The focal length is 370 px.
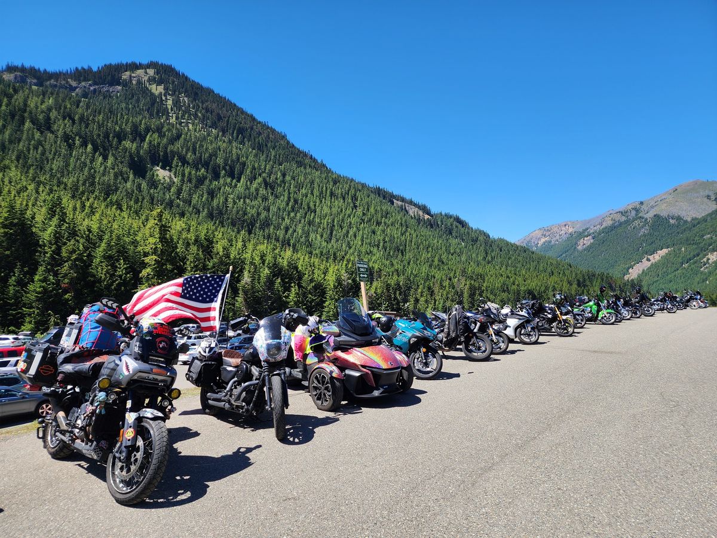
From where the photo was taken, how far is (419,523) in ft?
10.0

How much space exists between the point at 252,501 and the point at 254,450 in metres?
1.35

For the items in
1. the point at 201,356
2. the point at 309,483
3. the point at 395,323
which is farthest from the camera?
the point at 395,323

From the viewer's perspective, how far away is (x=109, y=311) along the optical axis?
15.0 feet

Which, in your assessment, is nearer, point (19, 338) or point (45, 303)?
point (19, 338)

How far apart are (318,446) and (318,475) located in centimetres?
85

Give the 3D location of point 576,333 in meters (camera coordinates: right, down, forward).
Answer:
(10.27, 3.02, 17.38)

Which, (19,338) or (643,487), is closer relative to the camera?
(643,487)

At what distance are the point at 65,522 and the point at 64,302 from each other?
150 feet

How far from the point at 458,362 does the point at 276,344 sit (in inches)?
285

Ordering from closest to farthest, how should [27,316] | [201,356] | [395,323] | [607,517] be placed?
[607,517]
[201,356]
[395,323]
[27,316]

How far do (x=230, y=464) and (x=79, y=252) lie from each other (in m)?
45.9

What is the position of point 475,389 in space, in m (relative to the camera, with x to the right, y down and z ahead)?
(2.41, 2.47, 7.59)

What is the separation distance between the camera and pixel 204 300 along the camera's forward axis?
8.43 m

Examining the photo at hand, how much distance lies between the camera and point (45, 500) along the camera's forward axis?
3.59 m

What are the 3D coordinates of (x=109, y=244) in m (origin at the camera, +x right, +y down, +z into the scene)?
(-30.70, -2.99, 45.56)

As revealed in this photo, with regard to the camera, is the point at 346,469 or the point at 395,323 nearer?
the point at 346,469

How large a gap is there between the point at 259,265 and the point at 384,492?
63.0 meters

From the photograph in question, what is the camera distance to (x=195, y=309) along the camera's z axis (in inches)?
324

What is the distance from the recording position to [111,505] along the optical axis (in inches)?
137

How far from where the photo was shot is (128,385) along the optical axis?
3830 mm

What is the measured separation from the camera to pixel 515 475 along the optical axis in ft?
12.6

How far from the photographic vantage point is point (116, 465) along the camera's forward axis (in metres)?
3.64
